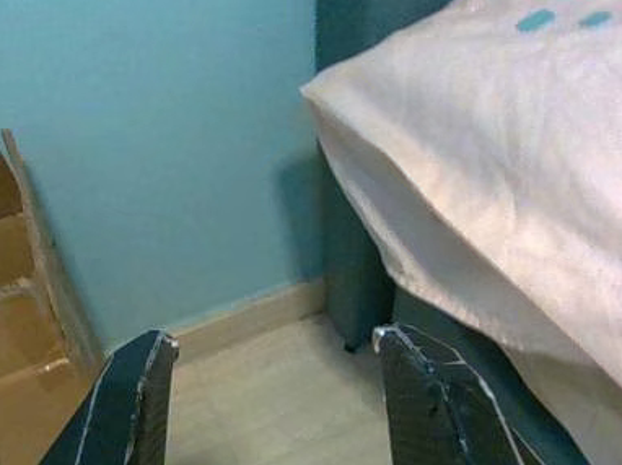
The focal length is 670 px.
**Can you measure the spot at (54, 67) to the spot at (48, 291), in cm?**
Approx. 22.3 cm.

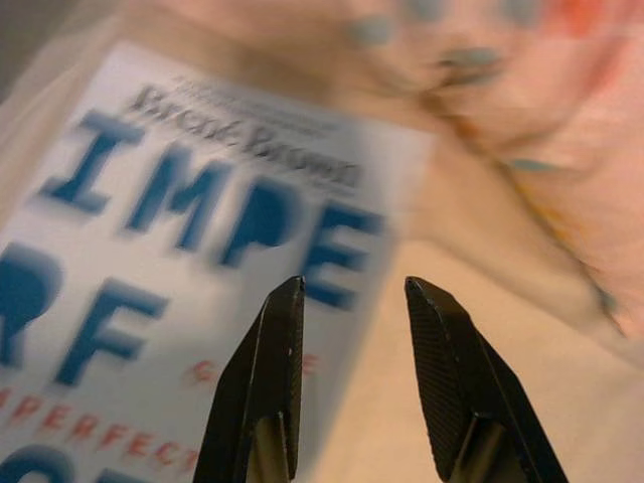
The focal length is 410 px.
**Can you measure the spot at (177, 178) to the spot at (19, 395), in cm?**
Approx. 9.2 cm.

